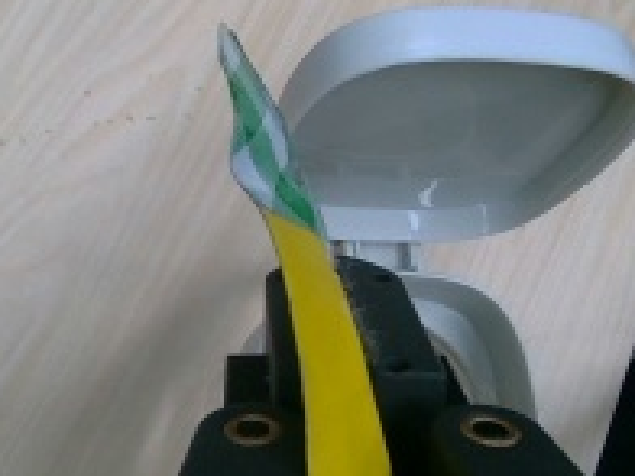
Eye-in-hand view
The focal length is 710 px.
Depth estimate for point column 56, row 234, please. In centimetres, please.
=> Point column 56, row 234 sits about 27.6 centimetres away.
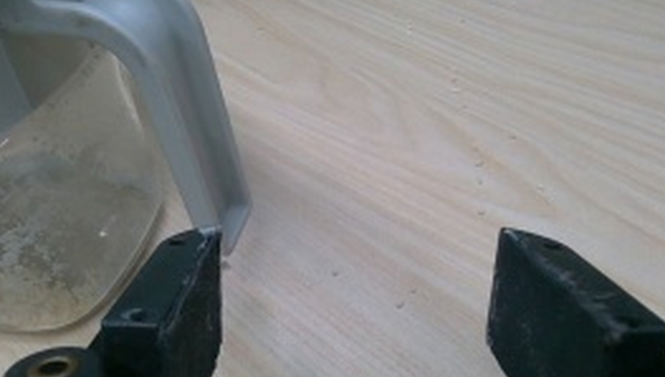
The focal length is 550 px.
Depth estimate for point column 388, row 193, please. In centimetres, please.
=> Point column 388, row 193 sits about 19.7 centimetres away.
